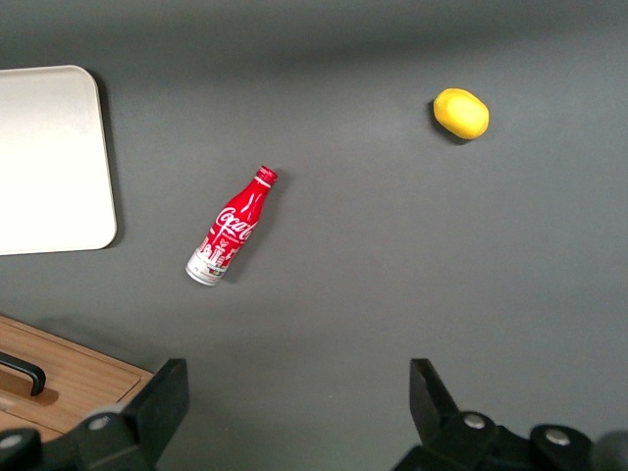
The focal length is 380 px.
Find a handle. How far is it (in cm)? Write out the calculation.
Location: (35, 373)
Opposite edges: (8, 354), (43, 389)
Size in pixels = √((43 − 8)² + (389 − 354)²) = 49 px
Real size ≈ 6.4 cm
Distance from the camera = focal length × real size / size in pixels = 380 × 6.4 / 49 = 49.6 cm
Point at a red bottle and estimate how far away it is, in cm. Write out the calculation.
Location: (236, 221)
Opposite edges: (197, 280), (270, 170)
Size in pixels = √((270 − 197)² + (280 − 170)²) = 132 px
Real size ≈ 19.6 cm
Distance from the camera = focal length × real size / size in pixels = 380 × 19.6 / 132 = 56.4 cm
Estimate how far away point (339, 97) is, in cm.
54.3
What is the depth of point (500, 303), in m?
0.583
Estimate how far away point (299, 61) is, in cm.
53.6
